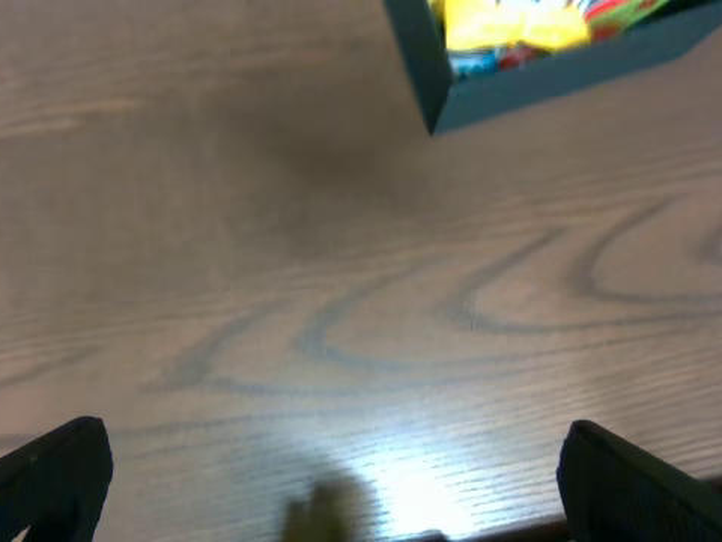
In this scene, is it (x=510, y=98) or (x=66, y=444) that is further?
(x=510, y=98)

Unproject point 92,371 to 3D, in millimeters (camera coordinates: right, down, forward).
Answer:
(-205, 76, 357)

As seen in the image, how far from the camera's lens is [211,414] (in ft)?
1.17

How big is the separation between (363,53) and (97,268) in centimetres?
26.8

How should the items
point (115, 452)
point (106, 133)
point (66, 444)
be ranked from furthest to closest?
point (106, 133)
point (115, 452)
point (66, 444)

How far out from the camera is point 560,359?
14.34 inches

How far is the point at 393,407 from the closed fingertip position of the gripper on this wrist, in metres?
0.27

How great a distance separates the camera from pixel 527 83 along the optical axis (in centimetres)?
34.2

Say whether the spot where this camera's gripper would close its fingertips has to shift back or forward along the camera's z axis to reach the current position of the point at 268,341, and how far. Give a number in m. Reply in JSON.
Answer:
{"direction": "forward", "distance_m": 0.267}

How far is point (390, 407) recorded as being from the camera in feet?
1.18

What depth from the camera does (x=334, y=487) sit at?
35.2 centimetres

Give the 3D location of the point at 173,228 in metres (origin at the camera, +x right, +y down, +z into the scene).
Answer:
(-0.146, -0.033, 0.370)

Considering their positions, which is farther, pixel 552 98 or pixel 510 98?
pixel 552 98

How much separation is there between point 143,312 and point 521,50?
1.067 feet

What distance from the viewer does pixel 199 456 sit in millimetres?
352

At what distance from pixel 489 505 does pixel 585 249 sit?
19.9 cm

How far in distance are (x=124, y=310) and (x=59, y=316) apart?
0.05 meters

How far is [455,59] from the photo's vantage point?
0.31m

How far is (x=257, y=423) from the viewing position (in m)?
0.36

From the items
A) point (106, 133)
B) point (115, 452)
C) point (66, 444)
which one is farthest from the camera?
point (106, 133)

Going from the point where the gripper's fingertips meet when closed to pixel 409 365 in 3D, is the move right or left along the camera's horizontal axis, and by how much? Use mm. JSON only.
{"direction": "right", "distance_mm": 42}

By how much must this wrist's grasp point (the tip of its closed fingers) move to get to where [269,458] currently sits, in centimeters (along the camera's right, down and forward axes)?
(-6.0, 10.3, 25.8)

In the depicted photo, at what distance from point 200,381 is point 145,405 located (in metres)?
0.05

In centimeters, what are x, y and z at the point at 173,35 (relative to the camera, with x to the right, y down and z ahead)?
(-15.3, -19.2, 38.6)

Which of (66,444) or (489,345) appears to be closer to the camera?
(66,444)

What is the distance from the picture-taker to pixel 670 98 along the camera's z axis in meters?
0.39

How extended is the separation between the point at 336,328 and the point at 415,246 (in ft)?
0.28
